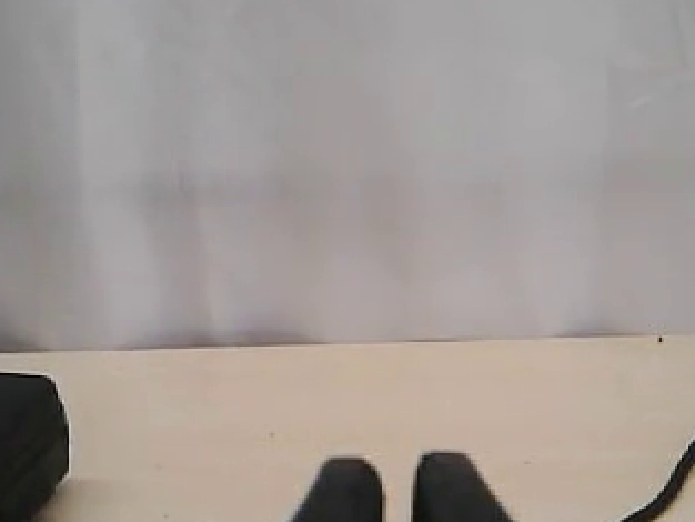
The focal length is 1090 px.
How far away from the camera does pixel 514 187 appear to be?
70.7 cm

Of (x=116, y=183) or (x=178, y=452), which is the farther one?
(x=116, y=183)

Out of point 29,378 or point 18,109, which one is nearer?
point 29,378

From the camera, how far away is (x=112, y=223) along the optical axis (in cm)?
73.2

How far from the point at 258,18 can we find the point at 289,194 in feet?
0.37

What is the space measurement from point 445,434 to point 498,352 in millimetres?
117

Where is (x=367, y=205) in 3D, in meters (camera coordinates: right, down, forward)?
(0.013, -0.036, 0.717)

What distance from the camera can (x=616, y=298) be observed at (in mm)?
732

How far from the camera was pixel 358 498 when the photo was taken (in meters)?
0.10

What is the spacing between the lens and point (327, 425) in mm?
640

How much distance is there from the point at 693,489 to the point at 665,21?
0.926ft

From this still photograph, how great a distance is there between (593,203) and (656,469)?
19.8cm

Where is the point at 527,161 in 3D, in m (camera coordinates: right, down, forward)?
(0.115, -0.064, 0.699)

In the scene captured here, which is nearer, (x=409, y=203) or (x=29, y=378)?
(x=29, y=378)

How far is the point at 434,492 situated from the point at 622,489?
1.579 feet

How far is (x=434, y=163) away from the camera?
2.307 ft

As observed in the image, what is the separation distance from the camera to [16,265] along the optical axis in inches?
29.40

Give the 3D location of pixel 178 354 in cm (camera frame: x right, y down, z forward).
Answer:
(-11.5, 6.4, 74.6)

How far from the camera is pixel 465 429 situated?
0.62 m

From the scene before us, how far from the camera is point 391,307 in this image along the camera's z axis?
2.439 feet

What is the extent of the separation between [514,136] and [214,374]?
24.6 centimetres
